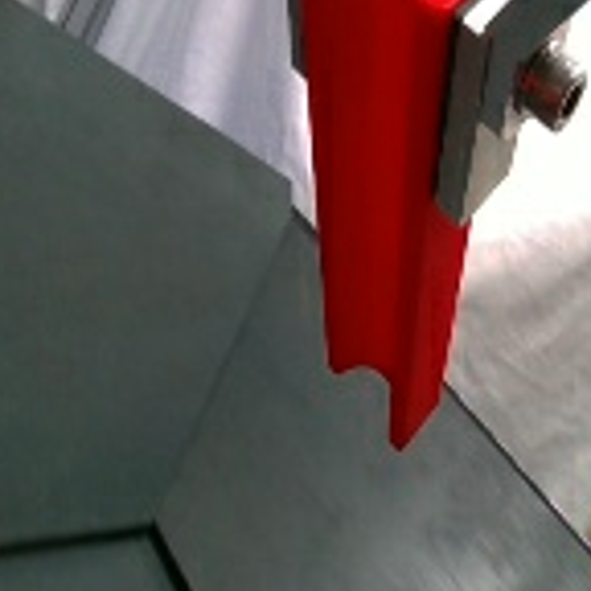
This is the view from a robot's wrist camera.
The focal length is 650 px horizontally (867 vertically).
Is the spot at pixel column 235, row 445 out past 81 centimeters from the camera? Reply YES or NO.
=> NO
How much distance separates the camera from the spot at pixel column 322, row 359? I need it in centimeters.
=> 46.7
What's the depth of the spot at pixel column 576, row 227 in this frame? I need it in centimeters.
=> 48.4
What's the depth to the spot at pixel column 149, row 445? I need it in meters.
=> 0.403
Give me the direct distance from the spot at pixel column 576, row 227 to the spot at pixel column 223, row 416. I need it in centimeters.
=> 28.8
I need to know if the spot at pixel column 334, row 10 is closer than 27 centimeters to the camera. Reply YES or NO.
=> YES
